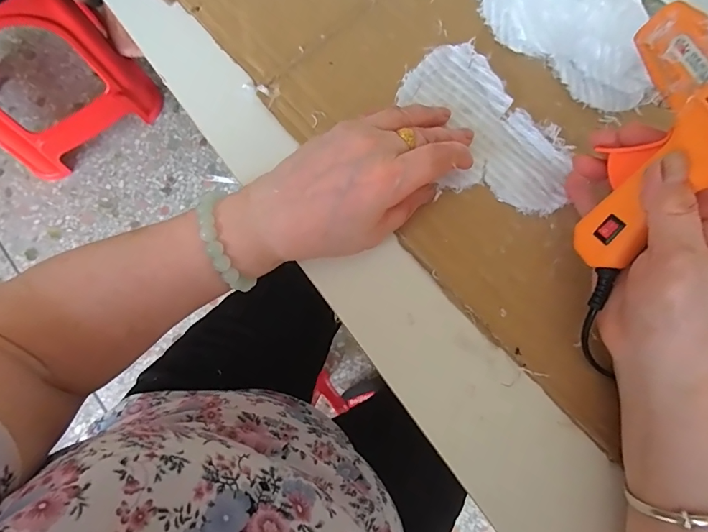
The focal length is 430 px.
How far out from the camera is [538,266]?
290 millimetres

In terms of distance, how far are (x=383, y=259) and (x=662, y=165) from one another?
16.3cm

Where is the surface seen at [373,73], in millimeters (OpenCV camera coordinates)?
(14, -140, 313)

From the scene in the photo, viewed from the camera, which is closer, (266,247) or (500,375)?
(266,247)

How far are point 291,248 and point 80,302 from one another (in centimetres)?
12.3

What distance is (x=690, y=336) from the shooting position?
0.210 metres

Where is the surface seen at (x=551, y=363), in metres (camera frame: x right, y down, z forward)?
(0.128, 0.063, 0.277)

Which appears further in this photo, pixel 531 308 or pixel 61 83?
pixel 61 83

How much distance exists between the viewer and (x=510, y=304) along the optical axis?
28.6 centimetres

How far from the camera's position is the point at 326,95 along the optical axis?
12.27 inches

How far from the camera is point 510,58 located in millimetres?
321

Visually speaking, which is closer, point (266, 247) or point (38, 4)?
point (266, 247)

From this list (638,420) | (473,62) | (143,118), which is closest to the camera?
(638,420)

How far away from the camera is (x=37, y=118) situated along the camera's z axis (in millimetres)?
1167

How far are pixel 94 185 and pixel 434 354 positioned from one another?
1.168m

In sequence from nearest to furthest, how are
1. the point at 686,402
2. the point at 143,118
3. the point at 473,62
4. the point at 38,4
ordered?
the point at 686,402
the point at 473,62
the point at 38,4
the point at 143,118

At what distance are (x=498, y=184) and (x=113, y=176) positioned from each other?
1148 millimetres

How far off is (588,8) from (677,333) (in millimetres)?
231

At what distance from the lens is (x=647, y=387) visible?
0.752ft

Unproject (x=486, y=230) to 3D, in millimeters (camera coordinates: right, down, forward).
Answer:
(91, -24, 295)

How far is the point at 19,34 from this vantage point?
1226mm

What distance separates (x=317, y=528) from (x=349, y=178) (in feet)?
0.640

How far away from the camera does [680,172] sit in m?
0.209
